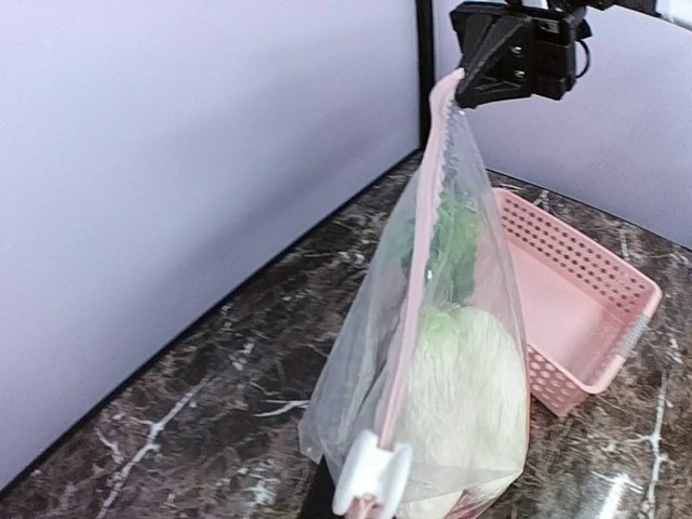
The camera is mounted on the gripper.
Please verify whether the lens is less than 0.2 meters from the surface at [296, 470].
no
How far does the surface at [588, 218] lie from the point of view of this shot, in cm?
It's roughly 57.2 centimeters from the lens.
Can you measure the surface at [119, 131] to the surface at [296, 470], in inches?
16.4 inches or so.
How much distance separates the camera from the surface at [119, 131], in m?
It's roughly 0.349 meters from the lens.
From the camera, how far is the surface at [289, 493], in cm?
Approximately 32.7 centimeters.
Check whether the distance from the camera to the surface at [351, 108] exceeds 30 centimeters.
yes
